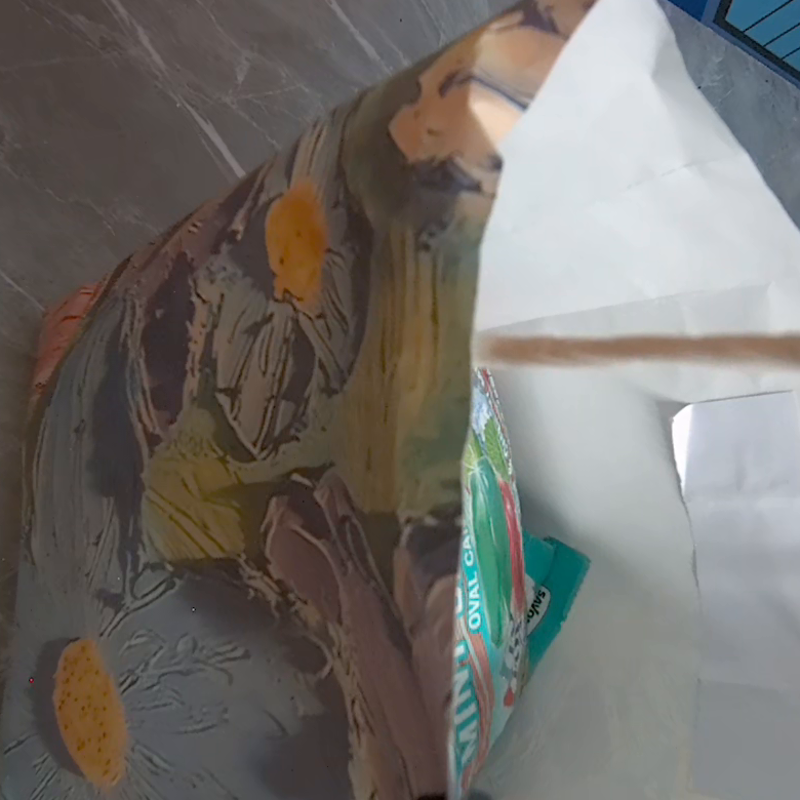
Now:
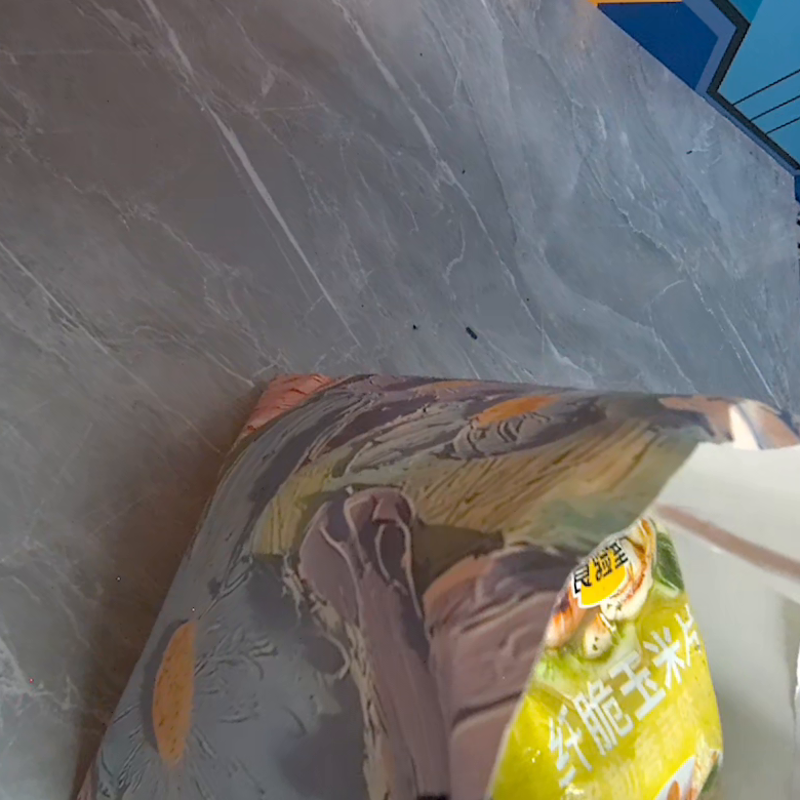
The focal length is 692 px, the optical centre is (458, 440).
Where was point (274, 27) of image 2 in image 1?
[245, 11]
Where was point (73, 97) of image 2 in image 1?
[47, 109]
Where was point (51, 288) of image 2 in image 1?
[43, 301]
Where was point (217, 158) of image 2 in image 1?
[197, 153]
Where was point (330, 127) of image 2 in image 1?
[311, 108]
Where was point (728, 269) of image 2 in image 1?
hidden
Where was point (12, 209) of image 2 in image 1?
out of view
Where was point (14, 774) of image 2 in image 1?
hidden
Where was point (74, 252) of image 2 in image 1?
[62, 263]
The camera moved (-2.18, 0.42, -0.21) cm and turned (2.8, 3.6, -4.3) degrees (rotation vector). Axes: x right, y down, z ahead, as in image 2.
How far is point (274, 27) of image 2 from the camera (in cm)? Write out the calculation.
In image 1: (245, 11)
Lens distortion: small, but non-square pixels can throw off triangulation
Depth by eye ~ 37.6 cm
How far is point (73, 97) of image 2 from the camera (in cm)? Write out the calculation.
In image 1: (47, 109)
Lens distortion: small, but non-square pixels can throw off triangulation
Depth by eye ~ 30.5 cm
